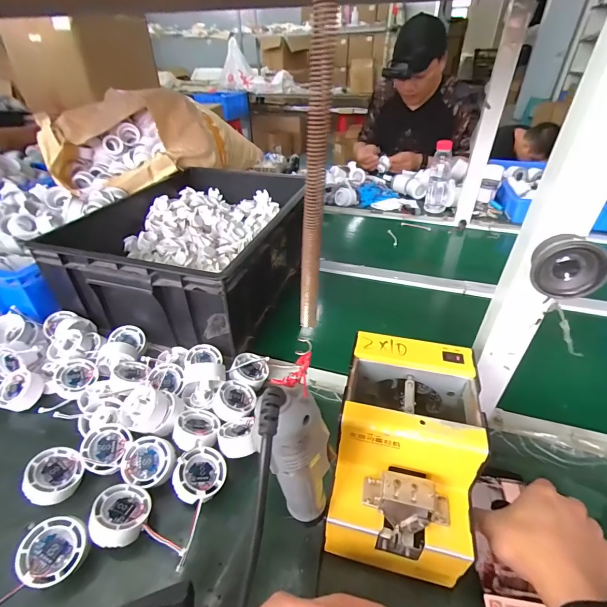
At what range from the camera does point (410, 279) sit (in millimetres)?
769

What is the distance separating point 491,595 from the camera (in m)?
0.317

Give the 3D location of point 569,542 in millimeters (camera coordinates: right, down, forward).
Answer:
(210, 188, 276)

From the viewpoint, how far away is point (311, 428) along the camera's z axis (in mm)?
205

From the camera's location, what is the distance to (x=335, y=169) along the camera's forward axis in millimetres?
1181

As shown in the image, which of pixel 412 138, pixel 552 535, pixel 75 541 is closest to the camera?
pixel 552 535

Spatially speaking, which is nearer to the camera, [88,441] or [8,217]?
[88,441]

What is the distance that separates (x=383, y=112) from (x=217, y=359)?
1399 mm

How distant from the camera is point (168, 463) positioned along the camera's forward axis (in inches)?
15.80

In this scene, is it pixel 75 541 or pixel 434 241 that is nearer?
pixel 75 541

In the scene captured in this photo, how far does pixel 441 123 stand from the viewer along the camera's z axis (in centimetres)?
139.6

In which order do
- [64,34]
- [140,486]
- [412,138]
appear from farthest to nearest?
[64,34]
[412,138]
[140,486]

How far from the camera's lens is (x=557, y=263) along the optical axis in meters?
0.301

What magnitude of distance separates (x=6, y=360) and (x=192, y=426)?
321 mm

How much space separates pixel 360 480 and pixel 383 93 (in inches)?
62.31

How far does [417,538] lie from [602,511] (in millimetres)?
243

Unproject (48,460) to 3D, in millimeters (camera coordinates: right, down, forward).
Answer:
(-288, 177, 396)

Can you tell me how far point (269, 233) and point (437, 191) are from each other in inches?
26.83

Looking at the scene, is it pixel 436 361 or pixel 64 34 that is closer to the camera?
pixel 436 361

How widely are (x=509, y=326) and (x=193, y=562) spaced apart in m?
0.397

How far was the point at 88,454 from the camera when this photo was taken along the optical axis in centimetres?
40.6

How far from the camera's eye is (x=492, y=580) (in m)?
0.326

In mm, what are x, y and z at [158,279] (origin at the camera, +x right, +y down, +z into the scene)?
(-203, -33, 491)
